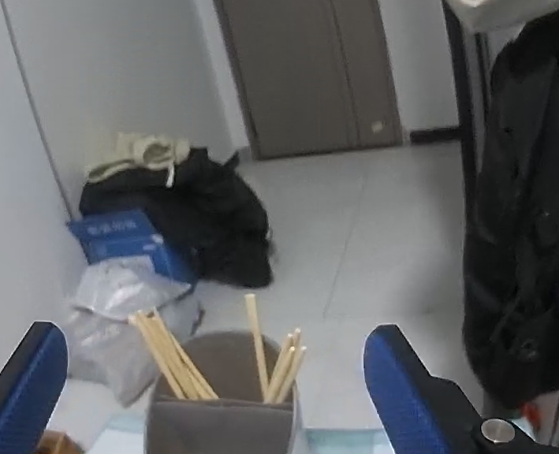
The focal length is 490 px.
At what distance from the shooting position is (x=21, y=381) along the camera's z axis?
0.285ft

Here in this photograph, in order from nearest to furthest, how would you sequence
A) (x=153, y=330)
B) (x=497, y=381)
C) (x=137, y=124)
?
(x=153, y=330)
(x=497, y=381)
(x=137, y=124)

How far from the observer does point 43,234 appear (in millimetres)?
1300

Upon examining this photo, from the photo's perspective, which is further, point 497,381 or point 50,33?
point 50,33

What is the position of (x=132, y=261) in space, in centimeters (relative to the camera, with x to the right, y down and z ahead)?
(-44.4, 10.7, 142.5)

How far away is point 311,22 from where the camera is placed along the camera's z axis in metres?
2.34

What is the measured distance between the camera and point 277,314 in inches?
54.56

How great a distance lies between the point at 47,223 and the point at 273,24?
164.6 cm

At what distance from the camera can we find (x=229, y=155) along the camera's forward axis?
8.769ft

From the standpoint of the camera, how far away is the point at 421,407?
0.307 feet

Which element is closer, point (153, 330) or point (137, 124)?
point (153, 330)

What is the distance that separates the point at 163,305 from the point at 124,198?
13.06 inches

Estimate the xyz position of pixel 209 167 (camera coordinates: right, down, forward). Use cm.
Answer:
(-20.8, -17.7, 143.4)

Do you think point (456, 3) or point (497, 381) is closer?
point (456, 3)

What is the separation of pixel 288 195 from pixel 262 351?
6.219 feet

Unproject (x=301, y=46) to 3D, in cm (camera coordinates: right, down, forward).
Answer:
(13.1, -93.9, 242.1)

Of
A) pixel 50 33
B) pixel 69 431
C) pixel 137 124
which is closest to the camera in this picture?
pixel 69 431

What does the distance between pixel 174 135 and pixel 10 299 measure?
3.735 ft

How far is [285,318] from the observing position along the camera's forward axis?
136.2 cm

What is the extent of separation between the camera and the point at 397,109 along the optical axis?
2.45m

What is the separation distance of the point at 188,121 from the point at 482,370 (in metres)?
1.92

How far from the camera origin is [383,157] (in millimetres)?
2400

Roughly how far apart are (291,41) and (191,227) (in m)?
1.46
